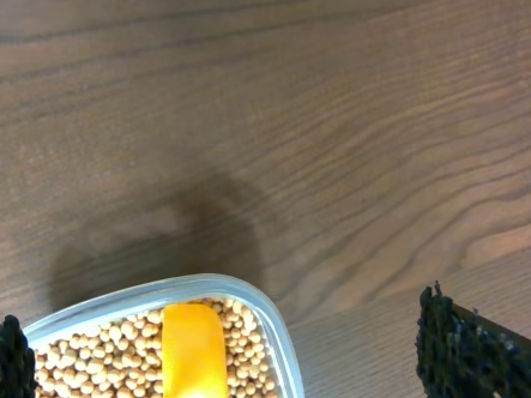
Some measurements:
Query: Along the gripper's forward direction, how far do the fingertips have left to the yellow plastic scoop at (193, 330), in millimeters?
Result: 80 millimeters.
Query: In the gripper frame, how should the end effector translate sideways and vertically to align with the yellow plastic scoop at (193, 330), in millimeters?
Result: 9 millimeters left, then 68 millimeters down.
